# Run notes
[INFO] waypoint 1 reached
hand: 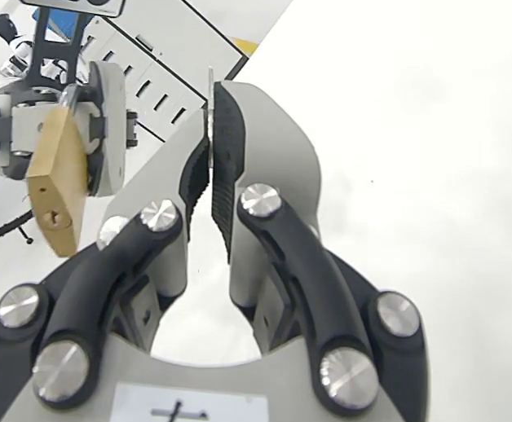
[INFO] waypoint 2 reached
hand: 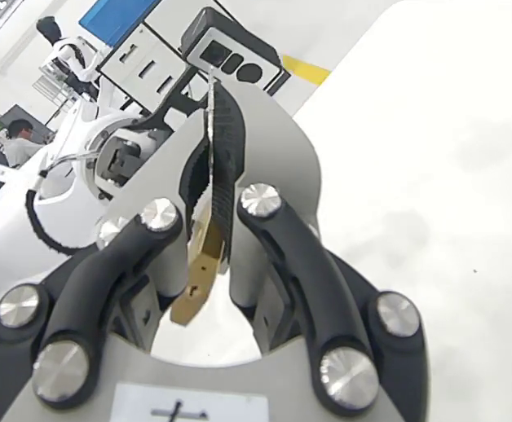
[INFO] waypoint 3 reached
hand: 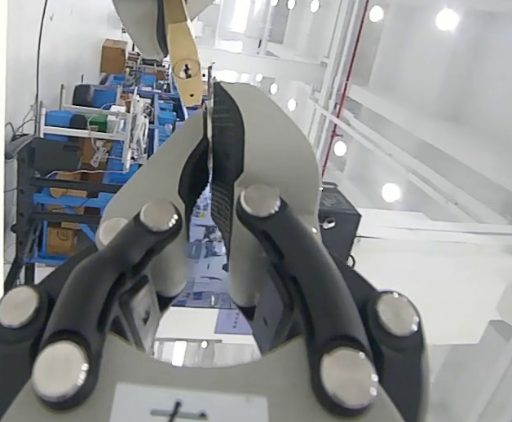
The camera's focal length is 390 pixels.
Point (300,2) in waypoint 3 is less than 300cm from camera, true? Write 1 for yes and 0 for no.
0
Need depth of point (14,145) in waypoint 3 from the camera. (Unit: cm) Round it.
about 224cm
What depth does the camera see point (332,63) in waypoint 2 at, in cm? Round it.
about 218cm
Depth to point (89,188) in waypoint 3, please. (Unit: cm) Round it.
about 265cm
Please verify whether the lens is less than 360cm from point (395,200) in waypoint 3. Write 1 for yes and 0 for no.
0
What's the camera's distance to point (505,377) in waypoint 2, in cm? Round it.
about 28cm
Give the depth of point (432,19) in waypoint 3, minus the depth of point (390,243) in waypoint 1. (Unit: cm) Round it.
494cm
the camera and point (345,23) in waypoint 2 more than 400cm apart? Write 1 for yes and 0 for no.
0
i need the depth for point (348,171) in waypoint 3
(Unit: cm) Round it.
about 688cm
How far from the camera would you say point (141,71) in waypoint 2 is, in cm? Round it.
about 202cm
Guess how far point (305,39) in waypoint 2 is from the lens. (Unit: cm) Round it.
about 260cm
